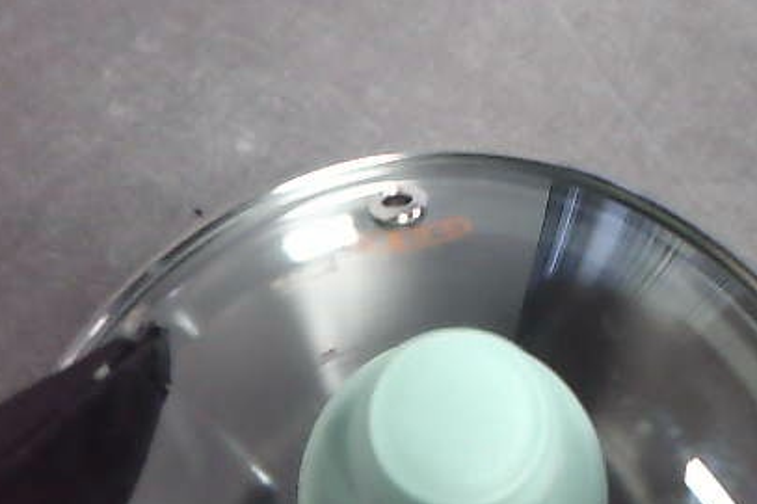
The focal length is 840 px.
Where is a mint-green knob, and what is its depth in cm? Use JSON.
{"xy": [452, 465], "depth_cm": 11.6}
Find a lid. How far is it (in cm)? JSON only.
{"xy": [358, 257], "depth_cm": 18.0}
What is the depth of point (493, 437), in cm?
11.8
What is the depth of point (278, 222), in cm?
18.1
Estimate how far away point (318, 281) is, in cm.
17.6
